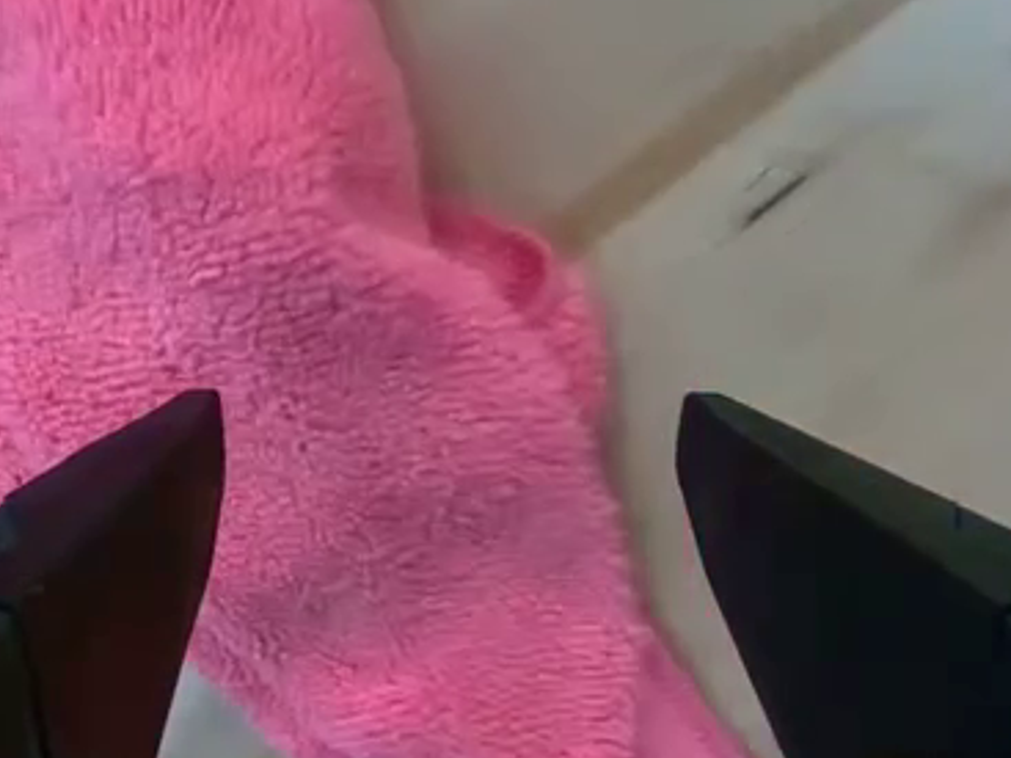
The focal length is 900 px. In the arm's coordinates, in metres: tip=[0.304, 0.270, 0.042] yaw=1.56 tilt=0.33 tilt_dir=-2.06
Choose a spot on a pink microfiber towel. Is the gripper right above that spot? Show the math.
Pink microfiber towel: pixel (103, 155)
Where the gripper would land: (500, 376)
Offset right in the picture: about -0.054 m
Offset up in the picture: about 0.033 m
Picture right, in the arm's axes = (cos(yaw), sin(yaw)) = (cos(1.56), sin(1.56)) = (0.011, 1.000)
Picture up, in the arm's axes = (-sin(yaw), cos(yaw)) = (-1.000, 0.011)
Move = offset right * picture right + offset up * picture up = -0.054 * (0.011, 1.000) + 0.033 * (-1.000, 0.011) = (-0.034, -0.054) m
Target = tip + move = (0.304, 0.270) + (-0.034, -0.054) = (0.270, 0.216) m
Distance to move = sqrt((-0.034)^2 + (-0.054)^2) = 0.064 m
Lined up (within 0.02 m)? 0.064 >= 0.02, so no
